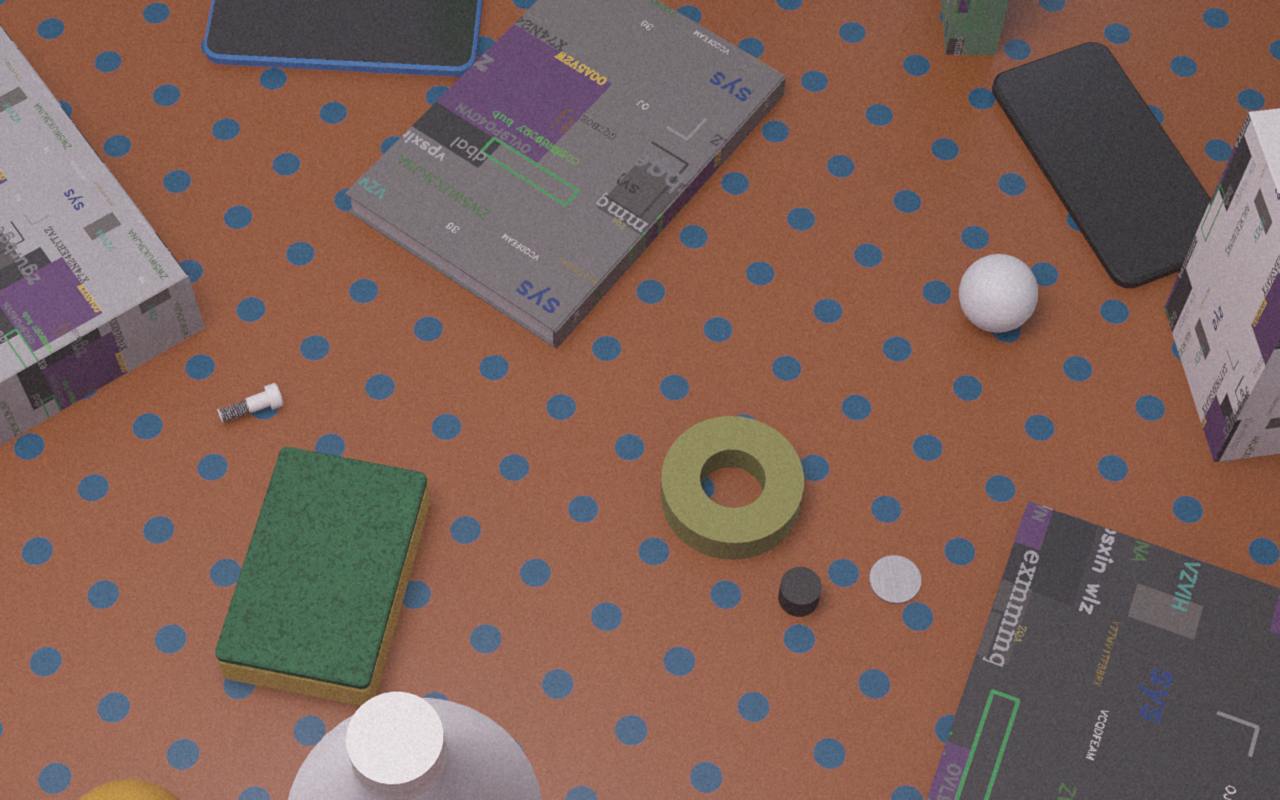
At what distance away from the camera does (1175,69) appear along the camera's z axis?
1.188m

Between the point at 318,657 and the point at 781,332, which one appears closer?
the point at 318,657

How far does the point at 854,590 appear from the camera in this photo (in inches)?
40.52

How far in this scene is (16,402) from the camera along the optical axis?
104.1cm

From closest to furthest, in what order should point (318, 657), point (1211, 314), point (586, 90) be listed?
point (318, 657) < point (1211, 314) < point (586, 90)

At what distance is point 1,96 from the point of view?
1.102m

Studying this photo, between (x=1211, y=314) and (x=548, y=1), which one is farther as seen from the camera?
(x=548, y=1)

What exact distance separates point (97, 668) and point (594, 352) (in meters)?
0.290

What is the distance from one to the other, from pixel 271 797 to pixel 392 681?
0.252 feet

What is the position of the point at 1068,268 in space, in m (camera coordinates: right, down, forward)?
(0.225, -0.069, 1.122)

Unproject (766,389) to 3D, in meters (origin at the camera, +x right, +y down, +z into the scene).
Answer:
(0.064, -0.005, 1.083)

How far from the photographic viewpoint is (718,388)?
1.083 m

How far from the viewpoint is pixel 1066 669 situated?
3.280 feet

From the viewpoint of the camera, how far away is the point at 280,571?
0.998 metres

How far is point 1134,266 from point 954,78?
6.03 inches

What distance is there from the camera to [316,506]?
3.330 ft

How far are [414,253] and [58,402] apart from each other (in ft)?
0.643
